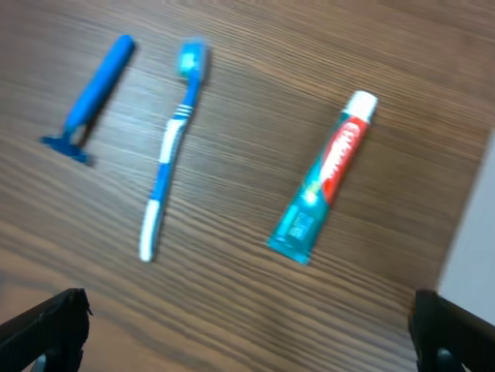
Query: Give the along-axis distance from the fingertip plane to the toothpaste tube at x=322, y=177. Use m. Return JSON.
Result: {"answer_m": 0.167}
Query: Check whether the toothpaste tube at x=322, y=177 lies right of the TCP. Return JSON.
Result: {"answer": true}
